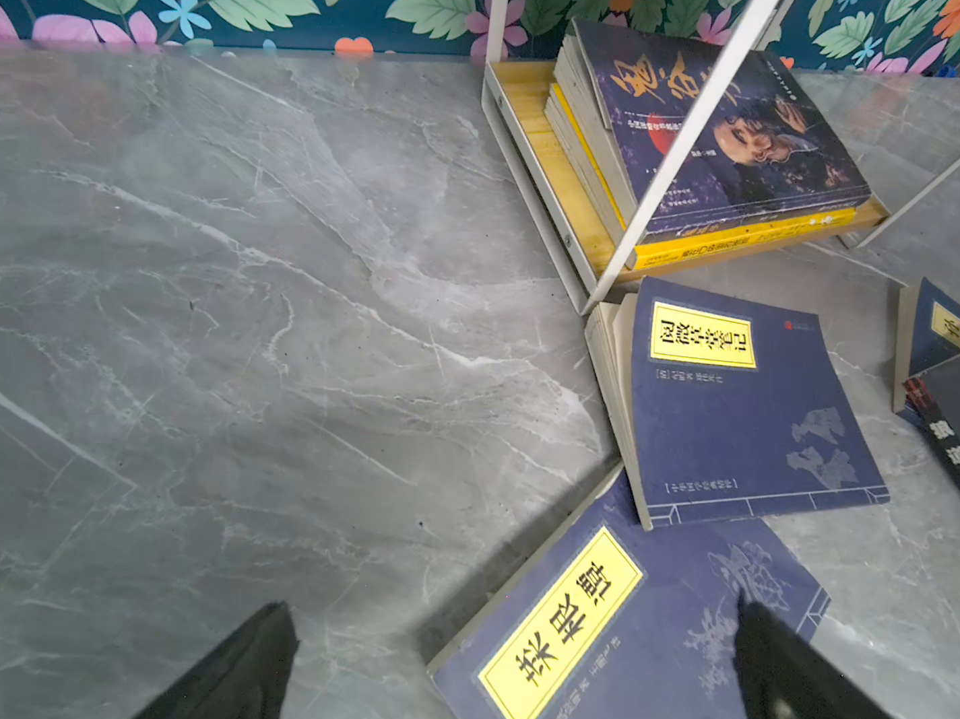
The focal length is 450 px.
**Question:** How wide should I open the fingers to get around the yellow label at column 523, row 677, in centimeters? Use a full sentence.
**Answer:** From the image, the width of the yellow label at column 523, row 677 is estimated at 3.1 cm.

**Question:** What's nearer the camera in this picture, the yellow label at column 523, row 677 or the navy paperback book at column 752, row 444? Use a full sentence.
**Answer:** In the comparison between the yellow label at column 523, row 677 and the navy paperback book at column 752, row 444, the closer to the camera is the yellow label.

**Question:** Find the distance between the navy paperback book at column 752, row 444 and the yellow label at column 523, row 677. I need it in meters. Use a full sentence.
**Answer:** The distance separating the navy paperback book at column 752, row 444 and the yellow label at column 523, row 677 is roughly 0.179 m.

